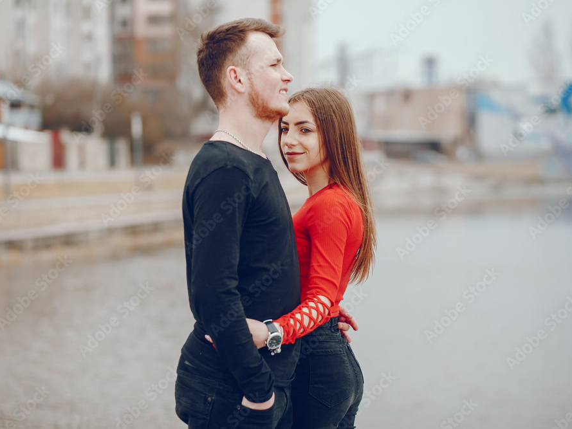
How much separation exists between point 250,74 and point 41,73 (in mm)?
48268

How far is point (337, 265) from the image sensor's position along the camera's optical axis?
2205 millimetres

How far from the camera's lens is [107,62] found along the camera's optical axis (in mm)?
65123

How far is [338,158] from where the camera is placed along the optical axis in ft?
7.65

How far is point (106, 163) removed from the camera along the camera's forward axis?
40.4m

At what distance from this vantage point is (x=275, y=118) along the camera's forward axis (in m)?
2.09

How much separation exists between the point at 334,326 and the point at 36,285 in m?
9.01

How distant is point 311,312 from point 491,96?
67632 mm

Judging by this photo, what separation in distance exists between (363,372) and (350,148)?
13.3 ft

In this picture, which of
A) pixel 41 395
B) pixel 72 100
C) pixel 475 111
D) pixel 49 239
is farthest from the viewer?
pixel 475 111

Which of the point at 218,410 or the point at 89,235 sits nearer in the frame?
the point at 218,410

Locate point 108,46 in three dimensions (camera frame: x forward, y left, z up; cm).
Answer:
(6544, 1827, 1727)

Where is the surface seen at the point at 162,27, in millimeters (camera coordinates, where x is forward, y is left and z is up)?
(69860, 13555, 20473)

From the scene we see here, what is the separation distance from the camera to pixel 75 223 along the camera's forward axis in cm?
1730

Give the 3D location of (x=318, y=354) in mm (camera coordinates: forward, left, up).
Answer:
(2234, -113, -491)

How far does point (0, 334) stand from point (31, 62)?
46.2m

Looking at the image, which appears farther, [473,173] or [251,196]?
[473,173]

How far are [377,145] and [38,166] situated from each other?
1914 inches

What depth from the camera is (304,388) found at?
2221 mm

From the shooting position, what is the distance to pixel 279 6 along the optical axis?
7000 cm

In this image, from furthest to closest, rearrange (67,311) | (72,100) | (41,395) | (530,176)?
(530,176) → (72,100) → (67,311) → (41,395)

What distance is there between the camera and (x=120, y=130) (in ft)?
154
